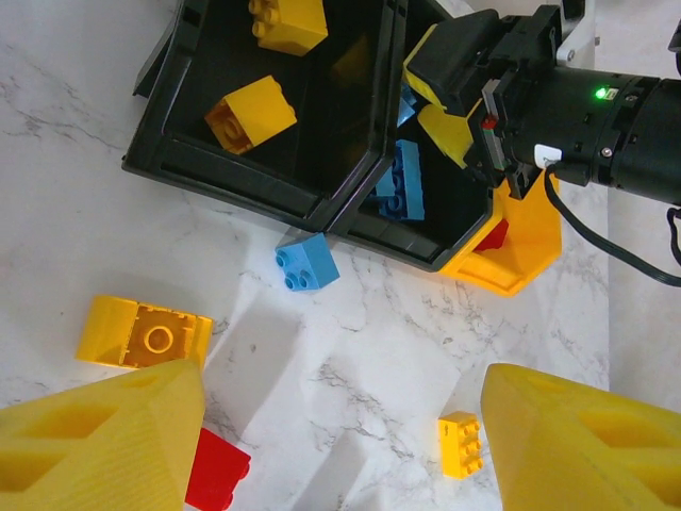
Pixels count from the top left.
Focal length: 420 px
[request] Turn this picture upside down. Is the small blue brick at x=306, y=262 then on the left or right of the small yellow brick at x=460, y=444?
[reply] right
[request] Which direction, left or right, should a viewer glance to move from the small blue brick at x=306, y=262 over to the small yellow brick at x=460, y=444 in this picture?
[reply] right
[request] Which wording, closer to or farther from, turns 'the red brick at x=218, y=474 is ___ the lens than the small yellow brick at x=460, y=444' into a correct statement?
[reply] closer to
